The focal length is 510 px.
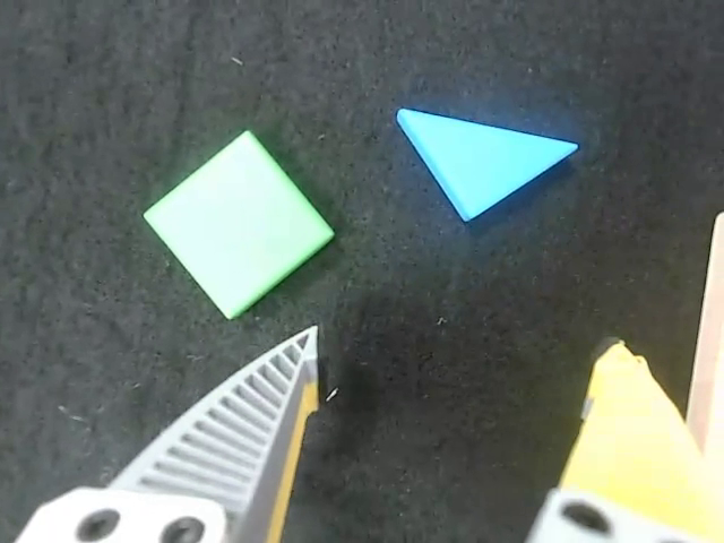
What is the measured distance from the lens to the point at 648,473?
0.282ft

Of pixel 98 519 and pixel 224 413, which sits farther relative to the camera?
pixel 224 413

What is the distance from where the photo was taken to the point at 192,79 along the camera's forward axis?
142 mm

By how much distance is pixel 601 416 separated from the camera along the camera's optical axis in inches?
3.93

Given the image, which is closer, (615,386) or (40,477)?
(615,386)

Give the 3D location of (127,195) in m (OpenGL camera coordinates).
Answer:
(-0.061, 0.019, -0.141)

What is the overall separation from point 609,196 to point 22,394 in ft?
0.56

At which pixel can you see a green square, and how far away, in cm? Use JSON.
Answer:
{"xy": [239, 222], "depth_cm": 13.2}

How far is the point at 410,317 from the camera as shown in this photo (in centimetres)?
14.1

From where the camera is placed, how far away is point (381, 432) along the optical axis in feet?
0.46

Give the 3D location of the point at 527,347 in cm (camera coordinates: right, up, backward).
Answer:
(4.9, -2.3, -14.1)

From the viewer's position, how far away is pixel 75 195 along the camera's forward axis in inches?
5.56

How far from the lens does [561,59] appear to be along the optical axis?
143 millimetres

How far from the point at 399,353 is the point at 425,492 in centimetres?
3.8

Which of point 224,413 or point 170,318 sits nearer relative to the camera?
point 224,413

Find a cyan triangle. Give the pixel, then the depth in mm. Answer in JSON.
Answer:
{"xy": [481, 169], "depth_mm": 133}

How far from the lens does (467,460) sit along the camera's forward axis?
0.14m
